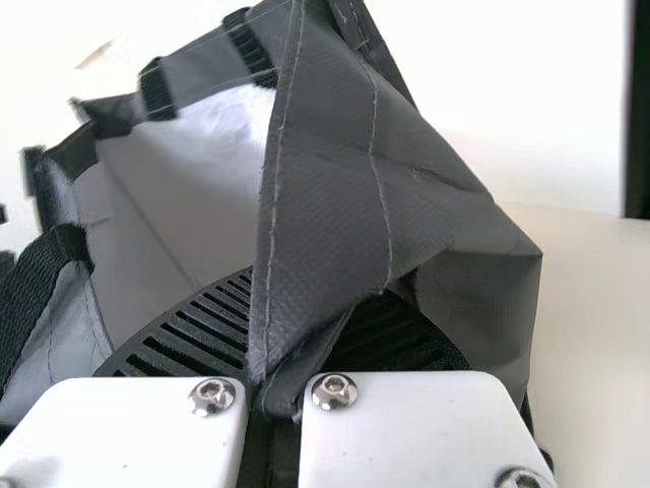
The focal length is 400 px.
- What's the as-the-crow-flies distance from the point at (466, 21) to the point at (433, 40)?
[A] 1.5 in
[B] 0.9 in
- A
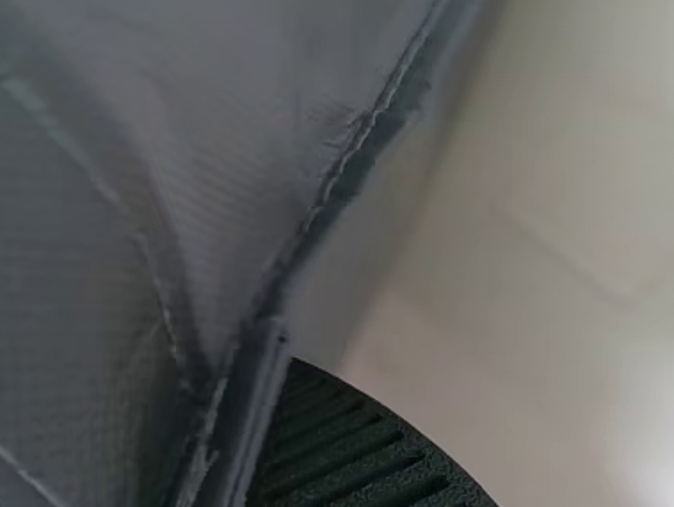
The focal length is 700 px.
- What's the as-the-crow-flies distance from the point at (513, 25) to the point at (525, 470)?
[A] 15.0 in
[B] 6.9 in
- B
